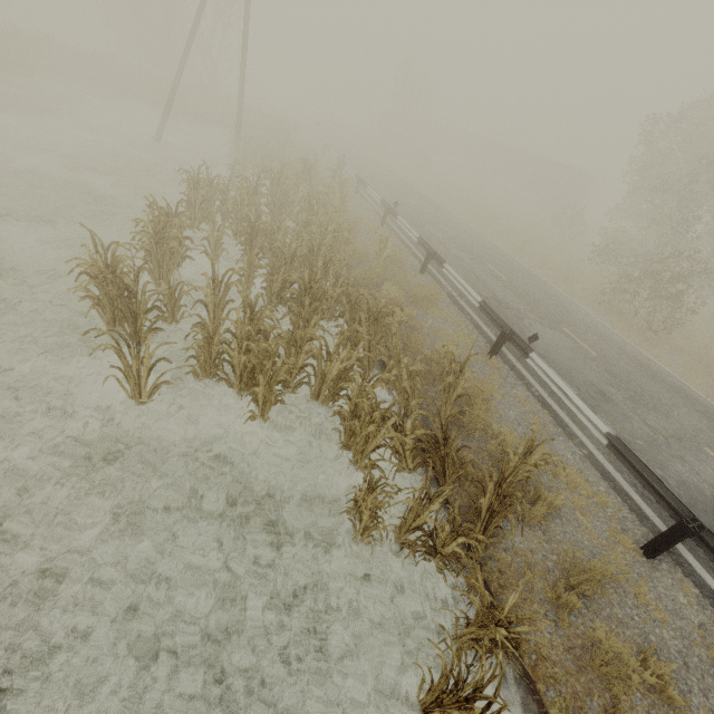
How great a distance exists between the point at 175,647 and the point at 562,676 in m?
4.28

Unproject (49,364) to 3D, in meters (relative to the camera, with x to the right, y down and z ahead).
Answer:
(-5.10, 0.12, 5.92)

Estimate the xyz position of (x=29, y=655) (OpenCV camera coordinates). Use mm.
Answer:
(-3070, 2798, 3348)

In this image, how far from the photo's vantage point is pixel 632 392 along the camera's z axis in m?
9.78

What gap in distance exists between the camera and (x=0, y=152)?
1188 centimetres

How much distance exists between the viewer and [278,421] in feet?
20.9

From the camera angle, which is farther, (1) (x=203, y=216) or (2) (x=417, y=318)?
(1) (x=203, y=216)

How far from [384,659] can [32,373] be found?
21.5 ft

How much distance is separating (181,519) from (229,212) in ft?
35.0

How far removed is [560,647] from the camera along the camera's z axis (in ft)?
14.0

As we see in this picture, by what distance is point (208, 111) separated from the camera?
26844 millimetres

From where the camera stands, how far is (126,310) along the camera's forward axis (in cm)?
609

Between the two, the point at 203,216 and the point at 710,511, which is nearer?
the point at 710,511

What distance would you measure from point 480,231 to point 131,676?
24744 mm

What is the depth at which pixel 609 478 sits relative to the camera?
269 inches

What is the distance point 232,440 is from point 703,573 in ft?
25.3

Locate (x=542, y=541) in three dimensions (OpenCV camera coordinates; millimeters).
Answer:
(2789, 2772, 5359)

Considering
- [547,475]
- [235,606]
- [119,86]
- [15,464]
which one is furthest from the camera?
[119,86]

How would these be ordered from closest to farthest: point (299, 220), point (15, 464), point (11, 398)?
point (15, 464), point (11, 398), point (299, 220)

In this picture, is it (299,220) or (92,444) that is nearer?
(92,444)

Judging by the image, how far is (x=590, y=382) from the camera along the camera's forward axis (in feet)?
31.4

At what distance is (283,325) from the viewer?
877 cm
